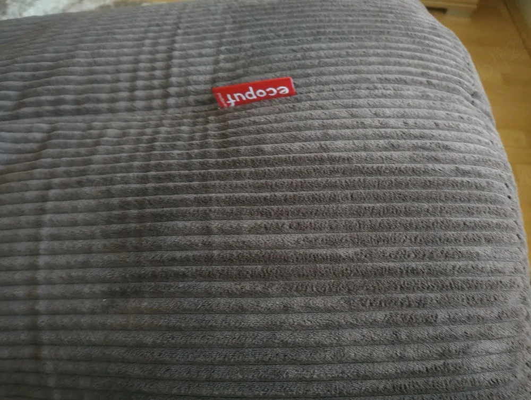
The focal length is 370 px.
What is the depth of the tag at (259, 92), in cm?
31.0
